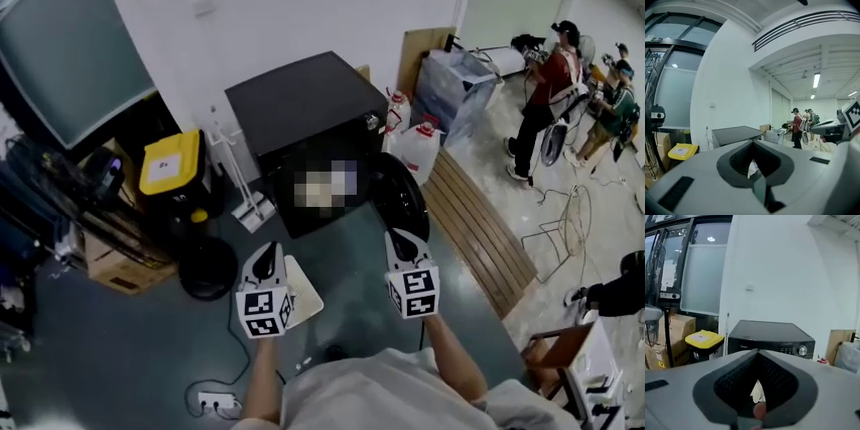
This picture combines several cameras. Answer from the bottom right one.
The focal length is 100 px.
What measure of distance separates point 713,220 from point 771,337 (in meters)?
2.29

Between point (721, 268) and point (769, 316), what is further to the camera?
point (721, 268)

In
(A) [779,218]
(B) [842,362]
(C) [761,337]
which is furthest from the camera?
(B) [842,362]

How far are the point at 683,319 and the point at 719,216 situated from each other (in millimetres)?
1930

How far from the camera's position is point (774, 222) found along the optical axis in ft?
3.46

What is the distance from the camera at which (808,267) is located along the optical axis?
1.21 metres

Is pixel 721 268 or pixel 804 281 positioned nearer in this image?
pixel 804 281

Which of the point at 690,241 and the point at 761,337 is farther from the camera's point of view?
the point at 690,241

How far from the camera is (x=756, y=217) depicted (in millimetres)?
1044

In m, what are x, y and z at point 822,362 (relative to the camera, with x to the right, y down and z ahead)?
(0.867, 0.542, 1.152)

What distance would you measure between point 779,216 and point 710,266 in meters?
1.43

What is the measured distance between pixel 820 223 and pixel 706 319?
8.584 feet

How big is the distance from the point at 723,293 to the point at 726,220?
1.47 meters

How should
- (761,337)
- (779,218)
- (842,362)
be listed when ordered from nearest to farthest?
1. (761,337)
2. (779,218)
3. (842,362)

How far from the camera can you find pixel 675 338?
1226 mm

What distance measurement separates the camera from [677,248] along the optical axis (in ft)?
4.84

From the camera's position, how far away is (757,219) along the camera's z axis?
3.455ft

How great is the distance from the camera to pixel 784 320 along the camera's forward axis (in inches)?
55.04

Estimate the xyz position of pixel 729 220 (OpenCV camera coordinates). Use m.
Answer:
(-0.468, -1.842, 1.326)

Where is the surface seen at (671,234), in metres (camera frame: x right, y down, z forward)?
(-1.811, -1.773, 1.401)

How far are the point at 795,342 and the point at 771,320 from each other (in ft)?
2.52

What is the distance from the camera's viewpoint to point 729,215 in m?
1.22

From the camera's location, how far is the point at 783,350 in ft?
2.15
